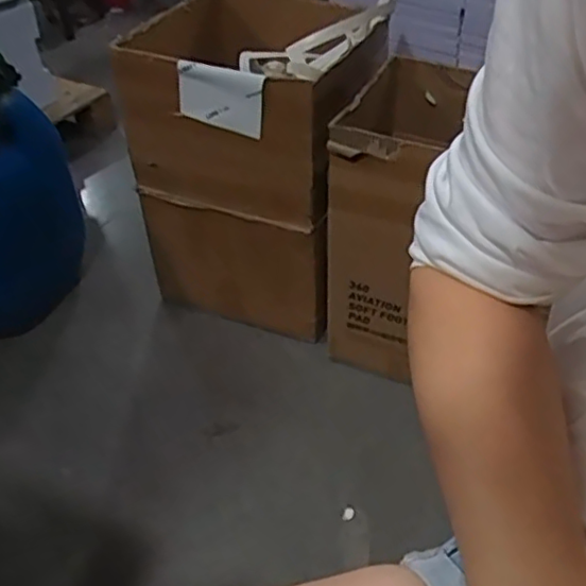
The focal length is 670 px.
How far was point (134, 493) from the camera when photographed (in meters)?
1.188

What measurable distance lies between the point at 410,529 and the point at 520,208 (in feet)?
3.043

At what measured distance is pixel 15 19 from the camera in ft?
6.463

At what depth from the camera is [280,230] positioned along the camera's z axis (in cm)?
130.4

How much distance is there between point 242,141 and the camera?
120.3cm

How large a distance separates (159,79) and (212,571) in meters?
0.840

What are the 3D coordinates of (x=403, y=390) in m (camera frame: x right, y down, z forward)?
(0.225, 0.196, 1.332)

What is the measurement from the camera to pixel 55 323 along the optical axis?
5.193 feet

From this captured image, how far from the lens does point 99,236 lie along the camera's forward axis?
174.3 centimetres

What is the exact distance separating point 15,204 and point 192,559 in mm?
896

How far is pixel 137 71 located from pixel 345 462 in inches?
30.88

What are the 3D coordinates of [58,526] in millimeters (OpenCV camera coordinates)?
(-381, 383, 1136)

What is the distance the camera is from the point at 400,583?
387 millimetres

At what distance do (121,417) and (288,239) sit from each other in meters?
0.468

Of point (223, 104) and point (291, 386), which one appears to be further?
point (291, 386)

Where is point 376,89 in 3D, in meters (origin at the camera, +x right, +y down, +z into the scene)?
(0.155, -0.375, 1.228)

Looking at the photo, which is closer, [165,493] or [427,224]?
[427,224]

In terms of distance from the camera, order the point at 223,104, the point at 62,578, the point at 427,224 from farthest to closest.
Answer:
the point at 223,104 > the point at 62,578 > the point at 427,224

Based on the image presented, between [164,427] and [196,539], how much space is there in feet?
0.820

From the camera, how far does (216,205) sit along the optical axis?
1305mm

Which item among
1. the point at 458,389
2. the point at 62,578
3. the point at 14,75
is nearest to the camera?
the point at 458,389

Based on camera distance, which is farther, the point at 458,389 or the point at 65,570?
the point at 65,570

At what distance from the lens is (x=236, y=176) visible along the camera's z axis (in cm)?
124.0
